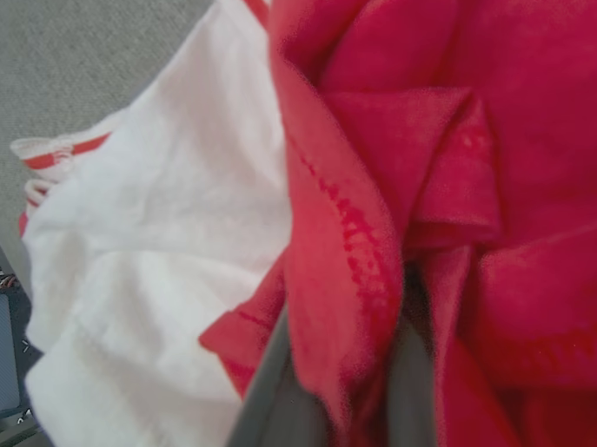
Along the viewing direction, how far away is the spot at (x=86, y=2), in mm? 154 mm
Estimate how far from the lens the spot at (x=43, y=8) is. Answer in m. 0.164 m
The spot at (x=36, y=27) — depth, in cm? 16.7 cm
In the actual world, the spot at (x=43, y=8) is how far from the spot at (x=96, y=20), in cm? 2.8 cm
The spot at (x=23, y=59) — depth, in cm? 17.3 cm
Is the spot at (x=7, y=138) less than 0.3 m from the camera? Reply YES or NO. YES
